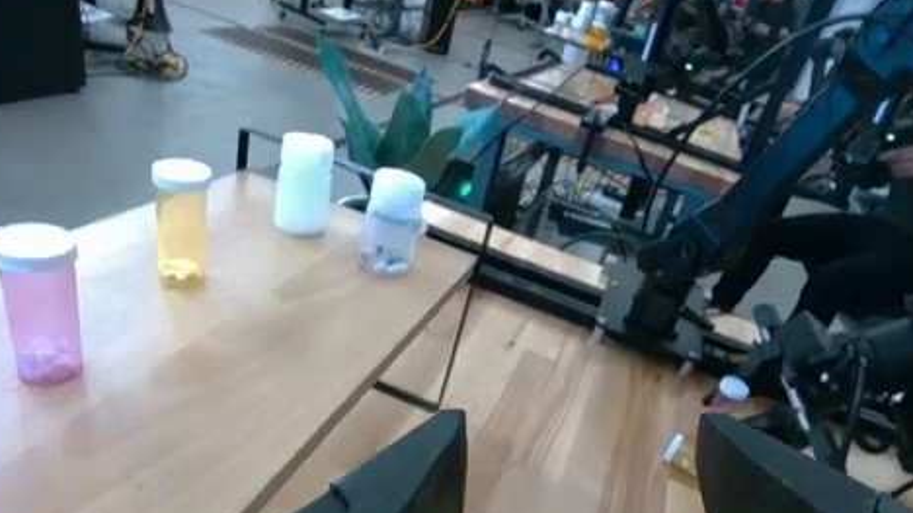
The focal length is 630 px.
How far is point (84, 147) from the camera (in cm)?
261.1
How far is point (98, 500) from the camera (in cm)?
21.9
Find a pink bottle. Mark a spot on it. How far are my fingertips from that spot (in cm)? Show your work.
Where the fingertips would meet: at (595, 443), depth: about 11.0 cm
Pink bottle: at (32, 248), depth: about 23.1 cm
Forward = object depth - fingertip depth = 23.1 - 11.0 = 12.1 cm
Right of the fingertips: about -19.7 cm
Down from the fingertips: about -5.0 cm
Total distance = sqrt(forward^2 + right^2 + down^2) = sqrt(12.1^2 + (-19.7)^2 + (-5.0)^2) = 23.7 cm
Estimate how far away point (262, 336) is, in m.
0.322
